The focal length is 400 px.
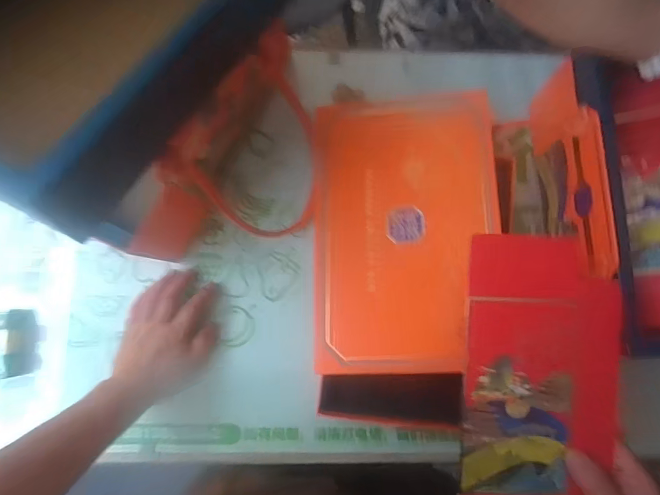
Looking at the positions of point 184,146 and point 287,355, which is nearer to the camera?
point 184,146

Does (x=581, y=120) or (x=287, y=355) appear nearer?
(x=581, y=120)

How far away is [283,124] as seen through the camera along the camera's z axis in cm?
56.3

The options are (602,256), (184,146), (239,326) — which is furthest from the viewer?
(239,326)

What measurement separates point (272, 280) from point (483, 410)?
0.322 m

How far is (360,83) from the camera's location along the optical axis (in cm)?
57.6

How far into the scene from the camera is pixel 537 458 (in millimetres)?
361

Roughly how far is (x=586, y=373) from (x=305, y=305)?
0.345 m

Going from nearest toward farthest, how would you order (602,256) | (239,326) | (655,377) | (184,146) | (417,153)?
(602,256) → (184,146) → (417,153) → (239,326) → (655,377)

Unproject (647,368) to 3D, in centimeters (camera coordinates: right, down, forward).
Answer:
(69.6, 26.7, 82.0)

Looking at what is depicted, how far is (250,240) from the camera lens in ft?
1.895

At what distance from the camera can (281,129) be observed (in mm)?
564

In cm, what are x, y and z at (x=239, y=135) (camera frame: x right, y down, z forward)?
(-12.0, -14.9, 55.1)

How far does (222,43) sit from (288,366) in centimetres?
39.4

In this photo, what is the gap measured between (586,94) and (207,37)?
0.381 metres

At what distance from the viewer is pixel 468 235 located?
0.467m

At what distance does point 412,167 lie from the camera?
1.663ft

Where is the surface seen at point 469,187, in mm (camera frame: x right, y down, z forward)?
(170, -73, 476)

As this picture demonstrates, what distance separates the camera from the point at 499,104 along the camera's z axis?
0.557 metres

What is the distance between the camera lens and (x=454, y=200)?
0.481 meters

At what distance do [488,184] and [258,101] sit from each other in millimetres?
317

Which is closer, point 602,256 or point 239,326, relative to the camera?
point 602,256

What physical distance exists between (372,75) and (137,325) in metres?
0.462
